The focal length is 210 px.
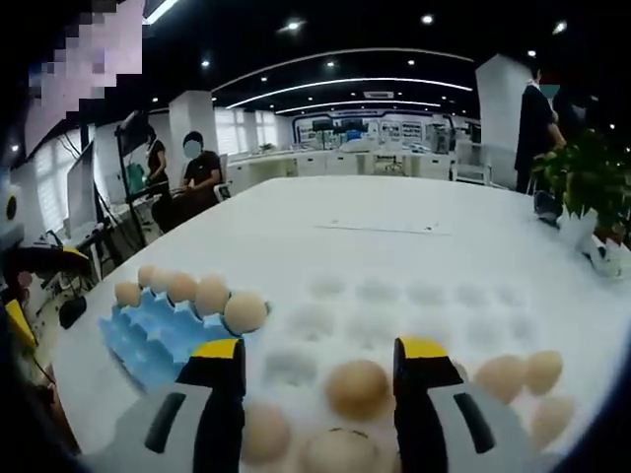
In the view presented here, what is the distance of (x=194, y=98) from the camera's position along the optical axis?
2.838 m

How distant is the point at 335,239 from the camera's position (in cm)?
37.1

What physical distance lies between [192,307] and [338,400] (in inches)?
6.74

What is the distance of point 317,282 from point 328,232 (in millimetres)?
189

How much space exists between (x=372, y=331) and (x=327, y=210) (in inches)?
15.49

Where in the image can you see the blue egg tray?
(148, 330)

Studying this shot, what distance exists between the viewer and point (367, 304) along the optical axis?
7.45 inches

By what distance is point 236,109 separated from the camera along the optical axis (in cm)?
501.2

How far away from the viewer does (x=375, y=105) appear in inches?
209.00

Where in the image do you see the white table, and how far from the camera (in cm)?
[394, 236], 36.2 cm

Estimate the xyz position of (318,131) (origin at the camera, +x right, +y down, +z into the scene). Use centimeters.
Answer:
(-0.5, -321.2, 531.3)

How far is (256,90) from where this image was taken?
4.026m

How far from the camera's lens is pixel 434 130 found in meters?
2.489

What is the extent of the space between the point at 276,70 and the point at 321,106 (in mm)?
2711

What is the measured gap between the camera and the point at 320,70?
3.414m

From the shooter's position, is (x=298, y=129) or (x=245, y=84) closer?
(x=245, y=84)

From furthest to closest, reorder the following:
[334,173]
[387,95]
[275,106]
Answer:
[275,106] → [387,95] → [334,173]

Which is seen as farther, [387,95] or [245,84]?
[387,95]

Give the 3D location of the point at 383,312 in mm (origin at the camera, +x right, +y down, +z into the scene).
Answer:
(59, 63, 178)

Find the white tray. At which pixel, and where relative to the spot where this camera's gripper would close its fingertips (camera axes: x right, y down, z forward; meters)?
(414, 301), offset (0.085, 0.002, 0.061)
